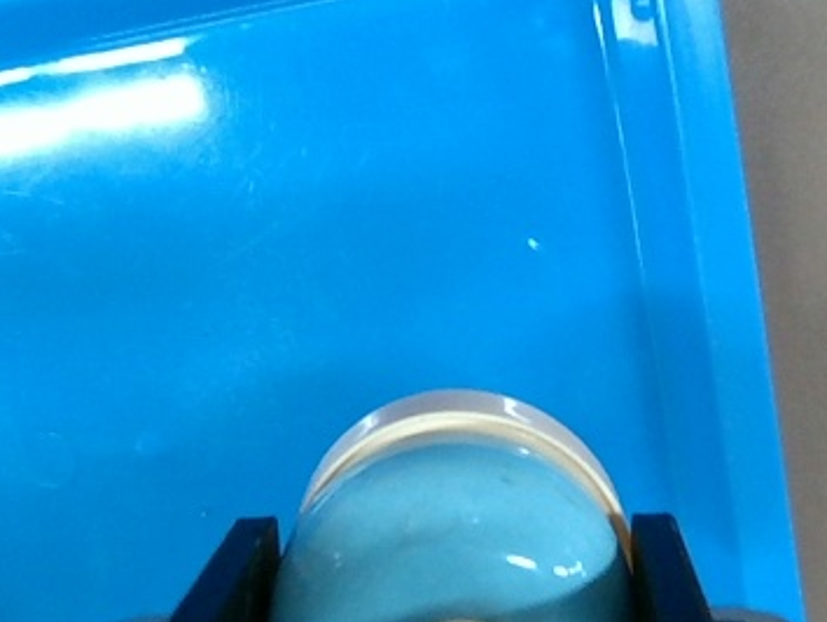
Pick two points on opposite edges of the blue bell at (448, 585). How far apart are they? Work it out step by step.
Actual span ≈ 5.3 cm
Opposite edges: (276, 585), (629, 585)
Span in pixels = 629 - 276 = 353 px
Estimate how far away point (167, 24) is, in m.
0.23
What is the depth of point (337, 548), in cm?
13.0
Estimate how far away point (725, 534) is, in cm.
22.5
